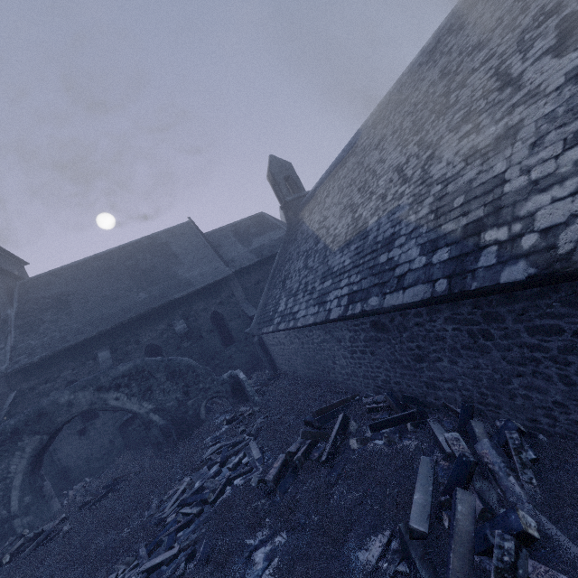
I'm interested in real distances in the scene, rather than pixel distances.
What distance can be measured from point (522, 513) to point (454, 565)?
949 millimetres

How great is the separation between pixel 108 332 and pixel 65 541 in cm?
1028

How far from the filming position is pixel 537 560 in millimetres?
3072

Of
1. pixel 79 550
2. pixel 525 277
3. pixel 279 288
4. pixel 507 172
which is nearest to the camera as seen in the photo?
pixel 525 277

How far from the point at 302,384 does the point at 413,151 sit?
29.9 feet

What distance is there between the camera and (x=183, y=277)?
19.7 meters

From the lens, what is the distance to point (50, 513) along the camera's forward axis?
38.9 feet

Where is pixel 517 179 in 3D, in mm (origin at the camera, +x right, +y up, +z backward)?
(3236, 1557, -4102)

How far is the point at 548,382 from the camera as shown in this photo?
13.0ft

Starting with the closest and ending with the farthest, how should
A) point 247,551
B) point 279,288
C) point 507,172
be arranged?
point 507,172 → point 247,551 → point 279,288

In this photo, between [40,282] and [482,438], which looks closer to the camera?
[482,438]

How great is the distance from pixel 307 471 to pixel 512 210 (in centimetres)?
613

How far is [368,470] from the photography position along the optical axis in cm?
532

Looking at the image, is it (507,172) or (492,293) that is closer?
(492,293)

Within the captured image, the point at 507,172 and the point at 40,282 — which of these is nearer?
the point at 507,172

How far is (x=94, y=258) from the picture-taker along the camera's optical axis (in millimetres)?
21172

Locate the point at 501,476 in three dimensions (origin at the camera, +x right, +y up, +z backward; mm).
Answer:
(2885, -2542, -3920)

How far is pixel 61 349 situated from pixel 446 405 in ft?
60.6

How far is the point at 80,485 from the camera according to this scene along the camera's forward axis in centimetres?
1373

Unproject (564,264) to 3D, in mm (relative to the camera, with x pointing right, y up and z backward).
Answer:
(2972, 268, -3123)

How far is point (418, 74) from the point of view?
9.23 metres

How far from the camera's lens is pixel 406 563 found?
3756mm

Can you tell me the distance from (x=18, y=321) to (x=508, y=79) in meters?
24.3
